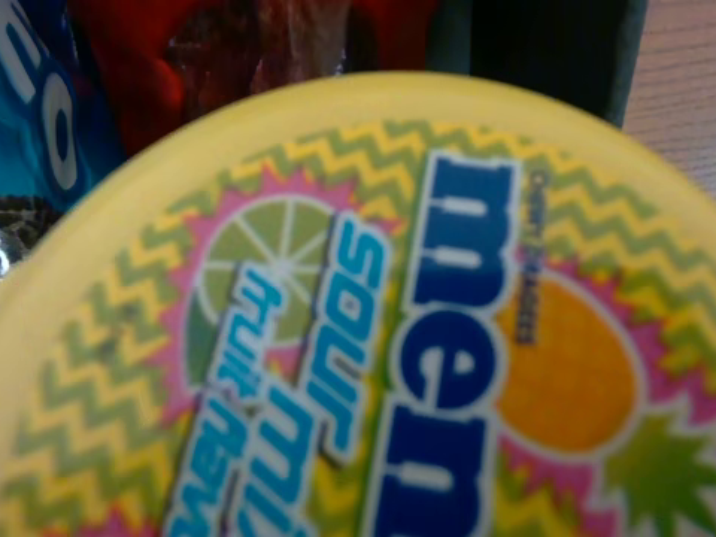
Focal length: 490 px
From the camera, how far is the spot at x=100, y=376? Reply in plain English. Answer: About 6.1 cm.
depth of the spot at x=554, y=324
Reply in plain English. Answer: That's 5.8 cm.
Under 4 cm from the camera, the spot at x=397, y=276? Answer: no
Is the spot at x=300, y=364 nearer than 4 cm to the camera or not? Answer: no
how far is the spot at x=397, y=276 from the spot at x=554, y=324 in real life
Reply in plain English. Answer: Just about 2.1 cm.
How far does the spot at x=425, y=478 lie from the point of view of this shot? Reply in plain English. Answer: Approximately 5.4 cm.
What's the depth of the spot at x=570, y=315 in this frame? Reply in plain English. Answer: I'd estimate 5.9 cm.
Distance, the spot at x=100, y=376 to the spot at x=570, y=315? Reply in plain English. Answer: I get 5.8 cm.
